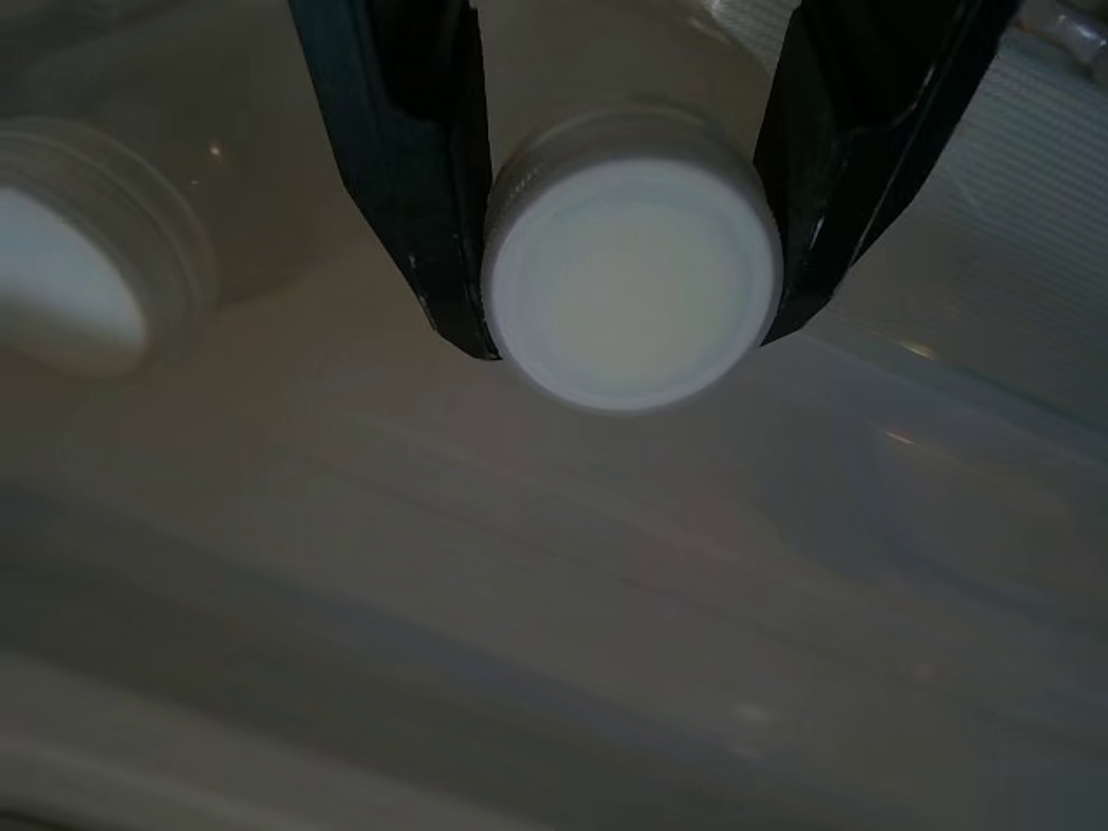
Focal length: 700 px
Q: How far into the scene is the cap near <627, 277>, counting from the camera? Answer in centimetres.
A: 7.7 centimetres
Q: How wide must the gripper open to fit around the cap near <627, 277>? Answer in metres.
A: 0.033 metres
